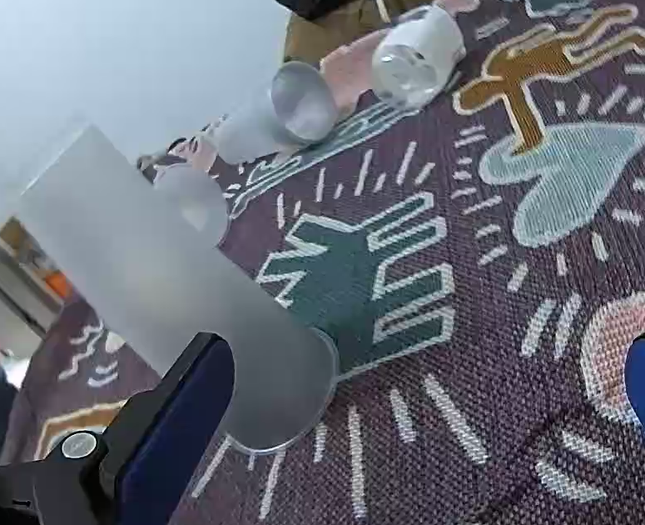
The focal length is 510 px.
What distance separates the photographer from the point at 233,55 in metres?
1.855

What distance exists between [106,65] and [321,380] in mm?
2092

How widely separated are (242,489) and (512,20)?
0.488 m

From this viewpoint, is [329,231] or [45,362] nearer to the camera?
[329,231]

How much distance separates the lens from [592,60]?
1.086 feet

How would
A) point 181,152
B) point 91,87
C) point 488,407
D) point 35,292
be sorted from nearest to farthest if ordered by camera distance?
point 488,407 → point 181,152 → point 91,87 → point 35,292

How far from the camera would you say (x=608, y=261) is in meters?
0.215

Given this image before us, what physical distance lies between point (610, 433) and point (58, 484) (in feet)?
0.589

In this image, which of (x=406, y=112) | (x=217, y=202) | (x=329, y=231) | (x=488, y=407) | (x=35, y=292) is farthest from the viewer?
(x=35, y=292)

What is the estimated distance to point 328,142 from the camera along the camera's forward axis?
50.0 centimetres

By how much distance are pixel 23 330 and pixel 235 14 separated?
7.735ft

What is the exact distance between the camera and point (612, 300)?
199mm

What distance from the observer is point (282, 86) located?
19.04 inches

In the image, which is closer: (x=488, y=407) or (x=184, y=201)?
(x=488, y=407)

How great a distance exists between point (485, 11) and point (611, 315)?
419 millimetres

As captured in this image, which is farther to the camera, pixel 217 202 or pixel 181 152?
pixel 181 152

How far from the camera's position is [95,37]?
1850 millimetres

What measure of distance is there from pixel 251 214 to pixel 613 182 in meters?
0.335

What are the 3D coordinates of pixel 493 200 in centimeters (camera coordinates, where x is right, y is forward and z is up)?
(10.3, 29.7, 3.7)

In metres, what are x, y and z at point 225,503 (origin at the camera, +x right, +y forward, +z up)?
(-0.058, 0.261, -0.133)

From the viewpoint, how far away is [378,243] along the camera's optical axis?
33.9 centimetres

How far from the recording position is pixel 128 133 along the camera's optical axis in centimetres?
214.8

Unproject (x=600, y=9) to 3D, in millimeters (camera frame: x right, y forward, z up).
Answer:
(247, 376, 229)
